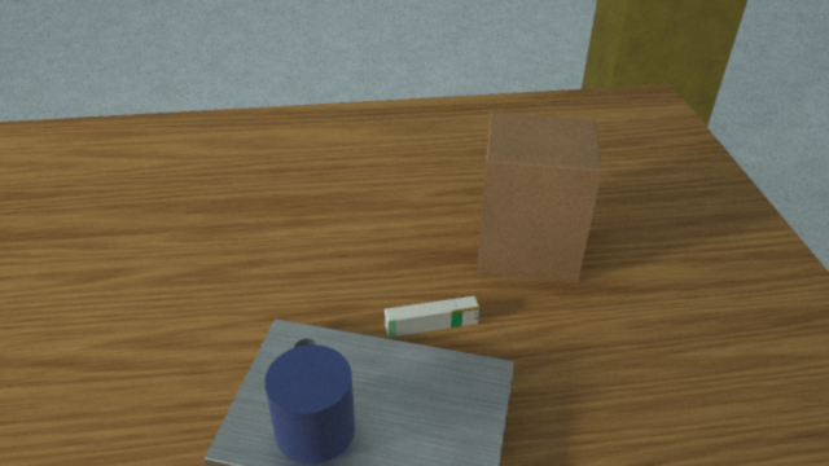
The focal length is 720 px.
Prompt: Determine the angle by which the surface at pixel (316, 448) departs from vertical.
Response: 0 deg

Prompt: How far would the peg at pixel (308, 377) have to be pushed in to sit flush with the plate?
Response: 4 cm

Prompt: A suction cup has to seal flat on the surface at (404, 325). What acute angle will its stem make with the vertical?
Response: 89 deg

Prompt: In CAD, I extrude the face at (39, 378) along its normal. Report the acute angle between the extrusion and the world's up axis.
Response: 0 deg

